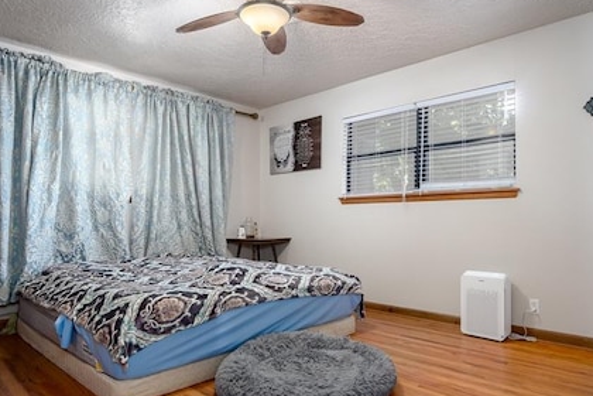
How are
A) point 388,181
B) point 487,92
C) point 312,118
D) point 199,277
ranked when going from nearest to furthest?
1. point 199,277
2. point 487,92
3. point 388,181
4. point 312,118

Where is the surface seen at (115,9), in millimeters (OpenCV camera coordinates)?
(-1252, -1304, 2950)

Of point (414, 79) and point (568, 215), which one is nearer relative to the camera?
point (568, 215)

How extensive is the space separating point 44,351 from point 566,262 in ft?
12.0

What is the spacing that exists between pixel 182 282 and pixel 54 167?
179 cm

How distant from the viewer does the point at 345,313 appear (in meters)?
3.07

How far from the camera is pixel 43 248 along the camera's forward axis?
11.4 feet

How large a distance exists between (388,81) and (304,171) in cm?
142

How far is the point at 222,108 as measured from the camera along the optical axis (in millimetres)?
4853

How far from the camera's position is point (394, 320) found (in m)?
3.58

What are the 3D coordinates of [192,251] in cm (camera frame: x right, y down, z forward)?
(-112, 58, 446)

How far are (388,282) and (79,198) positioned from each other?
295cm

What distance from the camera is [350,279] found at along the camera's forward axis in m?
3.13

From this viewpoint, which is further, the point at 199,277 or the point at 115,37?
the point at 115,37

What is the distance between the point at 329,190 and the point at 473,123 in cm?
169

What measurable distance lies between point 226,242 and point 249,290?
233 cm

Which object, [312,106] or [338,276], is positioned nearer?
[338,276]

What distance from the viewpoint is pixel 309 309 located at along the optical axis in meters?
2.82

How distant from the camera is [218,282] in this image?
263 centimetres

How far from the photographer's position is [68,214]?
371 cm

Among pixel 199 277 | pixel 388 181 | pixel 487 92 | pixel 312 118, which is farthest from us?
pixel 312 118

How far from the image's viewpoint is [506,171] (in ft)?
10.6

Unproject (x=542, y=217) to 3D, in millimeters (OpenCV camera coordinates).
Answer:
(1867, 146, 2991)
